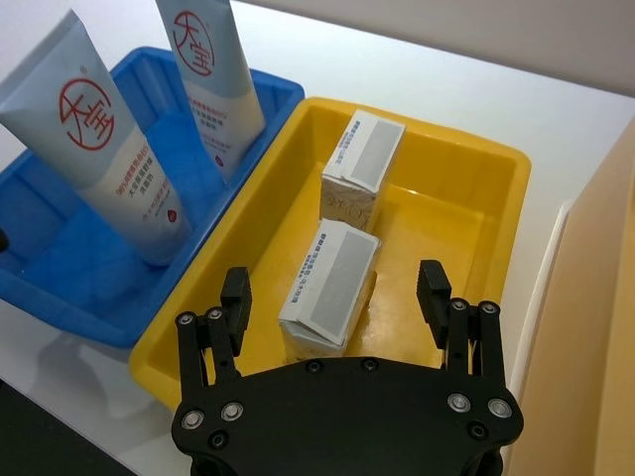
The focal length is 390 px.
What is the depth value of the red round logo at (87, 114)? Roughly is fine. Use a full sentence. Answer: The distance from the camera to the red round logo at (87, 114) comes out to 21 centimeters.
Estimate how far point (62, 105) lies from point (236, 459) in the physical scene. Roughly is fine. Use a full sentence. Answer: The 3D distance between point (236, 459) and point (62, 105) comes to 19 centimeters.
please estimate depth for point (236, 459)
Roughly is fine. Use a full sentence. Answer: From the viewpoint of this photo, point (236, 459) is 10 centimeters away.
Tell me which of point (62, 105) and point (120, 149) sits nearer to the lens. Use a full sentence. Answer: Comparing point (62, 105) and point (120, 149), the smaller distance from the camera belongs to point (62, 105).
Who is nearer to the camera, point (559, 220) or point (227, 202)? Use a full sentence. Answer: Of the two, point (559, 220) and point (227, 202), the one nearest the camera is point (227, 202).
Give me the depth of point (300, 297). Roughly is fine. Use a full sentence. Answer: Along the camera's viewing axis, point (300, 297) is 18 centimeters out.
